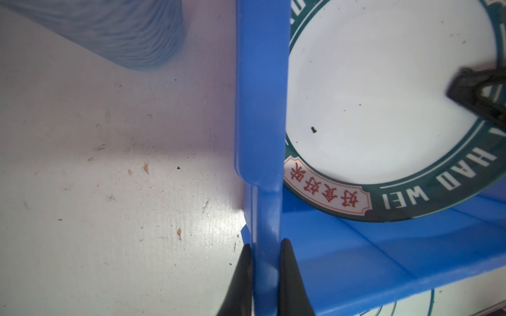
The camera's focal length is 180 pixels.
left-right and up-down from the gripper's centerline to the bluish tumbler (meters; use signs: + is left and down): [+0.052, -0.098]
